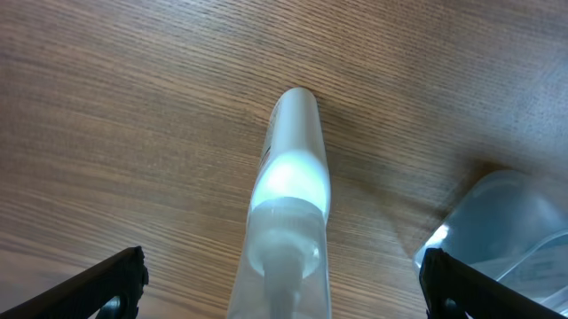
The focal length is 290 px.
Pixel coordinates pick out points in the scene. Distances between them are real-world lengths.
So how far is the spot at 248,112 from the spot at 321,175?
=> Just about 0.104 m.
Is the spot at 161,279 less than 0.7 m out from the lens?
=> yes
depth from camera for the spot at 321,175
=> It's roughly 0.104 m from the lens.
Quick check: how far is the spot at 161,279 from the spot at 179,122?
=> I get 0.181 m.
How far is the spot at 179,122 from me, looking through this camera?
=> 0.201 m or so.
